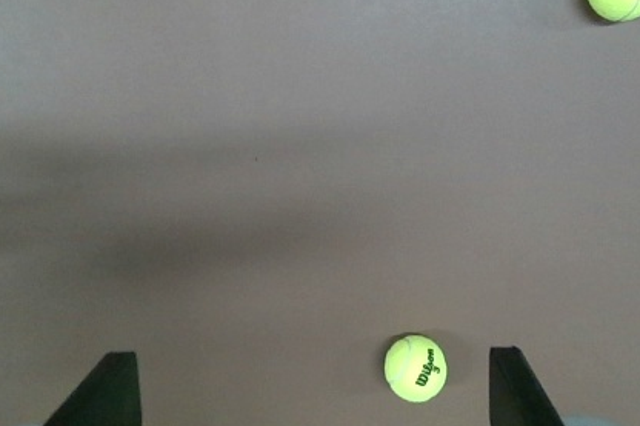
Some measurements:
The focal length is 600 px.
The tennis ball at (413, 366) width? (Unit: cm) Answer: 7.0 centimetres
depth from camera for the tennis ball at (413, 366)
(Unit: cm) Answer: 63.3 centimetres
